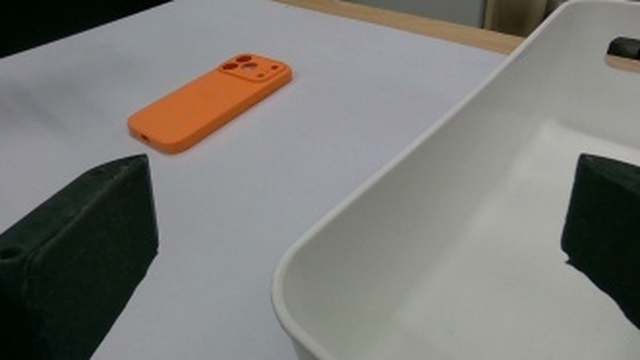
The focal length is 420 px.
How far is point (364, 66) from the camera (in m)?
0.42
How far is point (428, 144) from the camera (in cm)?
16.7
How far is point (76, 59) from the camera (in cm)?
50.7
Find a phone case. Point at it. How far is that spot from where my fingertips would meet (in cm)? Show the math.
Where the fingertips would meet: pixel (353, 173), depth ~ 11.2 cm
Phone case: pixel (209, 103), depth ~ 37.0 cm
Ahead = object depth - fingertip depth = 37.0 - 11.2 = 25.8 cm
Right of the fingertips ~ -10.5 cm
Down from the fingertips ~ -4.2 cm
Straight-line distance = sqrt(ahead**2 + right**2 + down**2) = sqrt(25.8**2 + (-10.5)**2 + (-4.2)**2) = 28.2 cm
